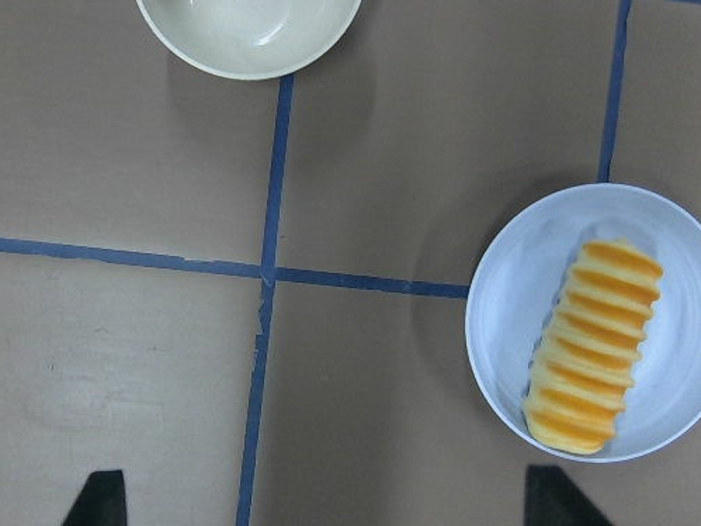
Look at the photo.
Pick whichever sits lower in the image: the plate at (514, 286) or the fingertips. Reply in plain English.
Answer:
The fingertips are lower in the image.
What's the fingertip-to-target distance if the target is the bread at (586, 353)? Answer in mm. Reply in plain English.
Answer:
The Euclidean distance from the gripper fingertips to the bread at (586, 353) is 352 millimeters.
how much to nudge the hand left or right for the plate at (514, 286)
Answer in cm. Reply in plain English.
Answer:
The lateral move that lines the hand up with the plate at (514, 286) is 16.7 centimeters right.
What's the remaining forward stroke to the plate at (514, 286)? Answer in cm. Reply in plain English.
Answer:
Projected onto the approach axis, the distance from the fingertips to the plate at (514, 286) comes to 32.8 centimeters.
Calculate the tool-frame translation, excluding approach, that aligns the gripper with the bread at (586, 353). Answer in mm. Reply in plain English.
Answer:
The in-plane displacement from the gripper axis to the bread at (586, 353) amounts to 202 millimeters right and 48 millimeters down.
